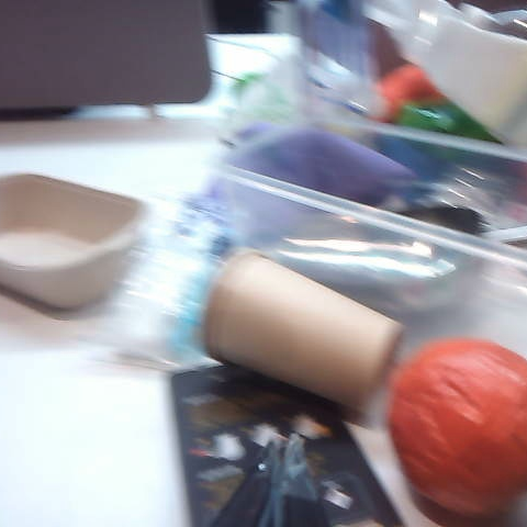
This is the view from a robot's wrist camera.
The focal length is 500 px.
the paper cup separation from fingertips	6.5 inches
